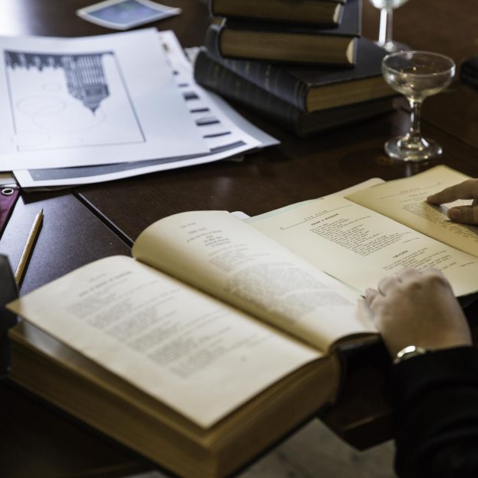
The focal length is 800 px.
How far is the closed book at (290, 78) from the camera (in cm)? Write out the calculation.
Edge pixels: (215, 62), (383, 49)
Actual span across the view ≈ 29.4 cm
Span in the image = sqrt((383 - 215)^2 + (62 - 49)^2) = 169 px
Depth = focal length * actual span / span in the image = 800 * 29.4 / 169 = 139.2 cm
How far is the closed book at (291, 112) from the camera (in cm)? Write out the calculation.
Edge pixels: (193, 62), (394, 108)
Actual span across the view ≈ 37.0 cm
Span in the image = sqrt((394 - 193)^2 + (108 - 62)^2) = 206 px
Depth = focal length * actual span / span in the image = 800 * 37.0 / 206 = 143.7 cm
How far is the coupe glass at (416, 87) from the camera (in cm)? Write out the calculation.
Edge pixels: (418, 50), (418, 162)
Actual span across the view ≈ 18.5 cm
Span in the image = 162 - 50 = 112 px
Depth = focal length * actual span / span in the image = 800 * 18.5 / 112 = 132.1 cm
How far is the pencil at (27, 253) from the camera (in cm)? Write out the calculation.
Edge pixels: (43, 210), (16, 283)
Actual span across the view ≈ 10.3 cm
Span in the image = sqrt((43 - 16)^2 + (283 - 210)^2) = 78 px
Depth = focal length * actual span / span in the image = 800 * 10.3 / 78 = 105.6 cm
